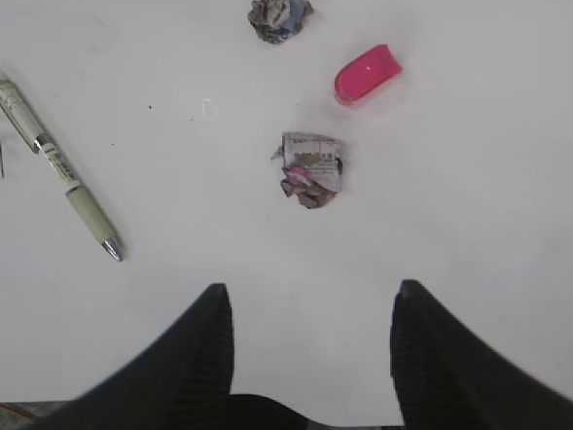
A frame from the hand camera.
The horizontal offset in the image from the tool tip to the pink sharpener is 0.034 metres right.
The approach depth from the fingertips to the pink sharpener is about 0.159 metres.
The tool-frame vertical offset from the gripper line to the pink sharpener comes out to 0.027 metres up.
